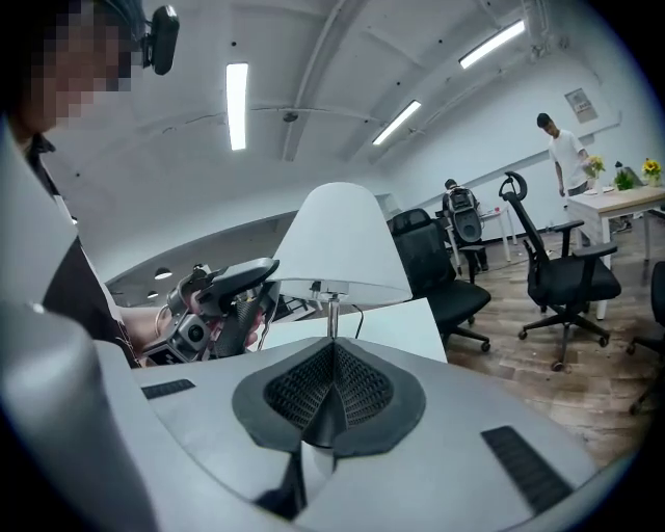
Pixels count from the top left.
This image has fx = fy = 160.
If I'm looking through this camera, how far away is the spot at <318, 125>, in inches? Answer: 98.0
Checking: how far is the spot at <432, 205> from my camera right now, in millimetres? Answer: 3430
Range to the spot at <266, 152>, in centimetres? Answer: 278.7
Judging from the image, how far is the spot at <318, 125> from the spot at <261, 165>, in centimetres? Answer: 148.4
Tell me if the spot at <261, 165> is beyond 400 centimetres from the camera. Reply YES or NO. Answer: NO
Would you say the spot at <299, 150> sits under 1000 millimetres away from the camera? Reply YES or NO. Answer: NO
